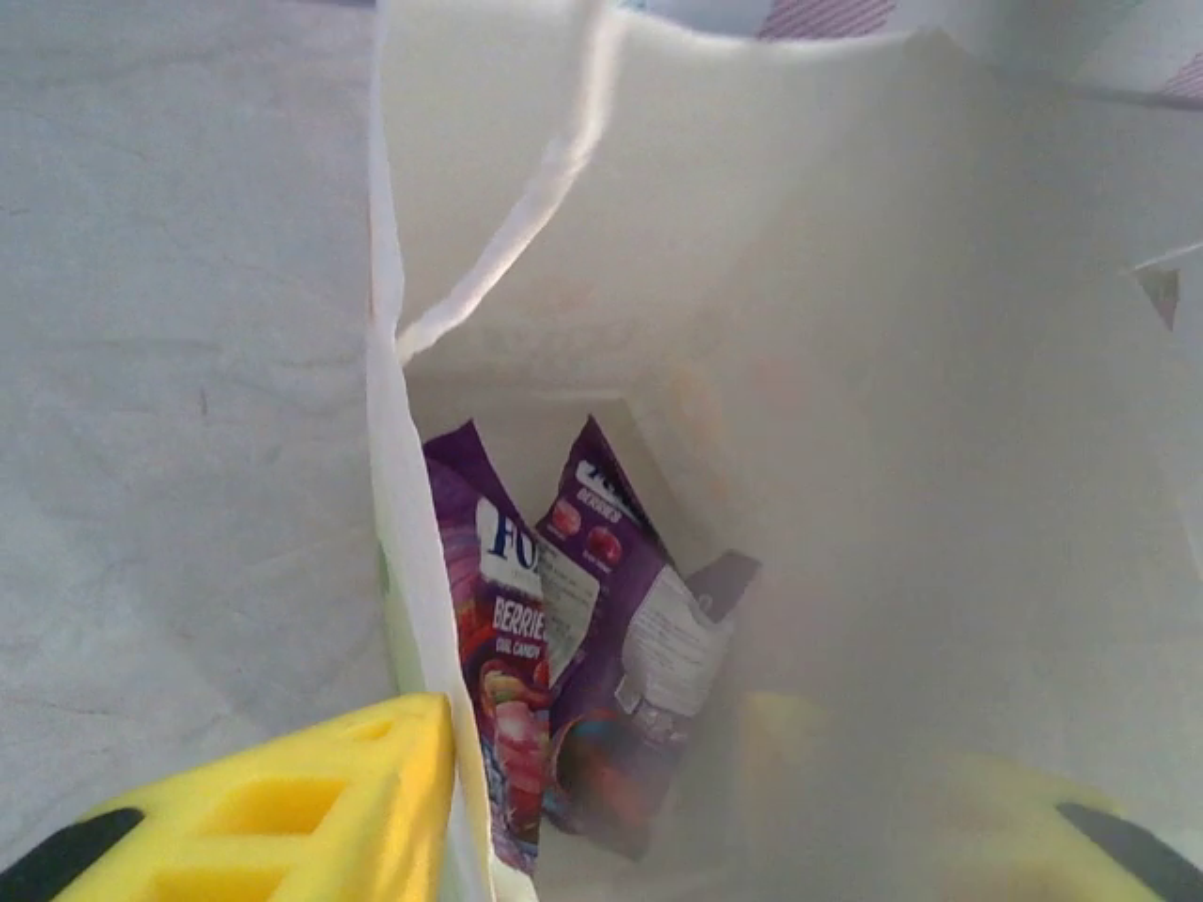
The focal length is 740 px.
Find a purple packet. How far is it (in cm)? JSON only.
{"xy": [491, 549], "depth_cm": 26.1}
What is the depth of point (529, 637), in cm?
28.1
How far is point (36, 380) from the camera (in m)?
0.339
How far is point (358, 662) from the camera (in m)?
0.333
